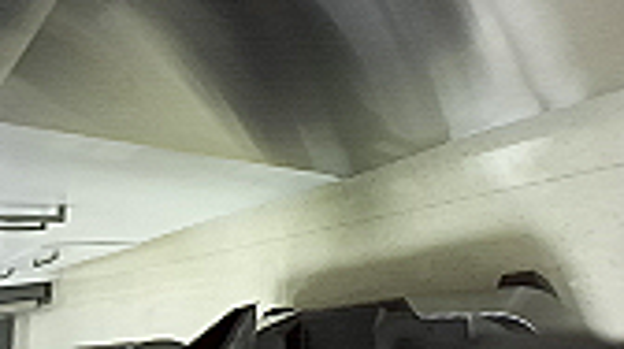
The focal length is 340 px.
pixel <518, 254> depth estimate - 65.2 centimetres
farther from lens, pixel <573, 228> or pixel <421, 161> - pixel <421, 161>
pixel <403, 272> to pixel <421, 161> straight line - 26.2 centimetres
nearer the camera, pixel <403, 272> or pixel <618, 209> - pixel <618, 209>
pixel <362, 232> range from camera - 84.6 centimetres
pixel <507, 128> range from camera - 69.0 centimetres
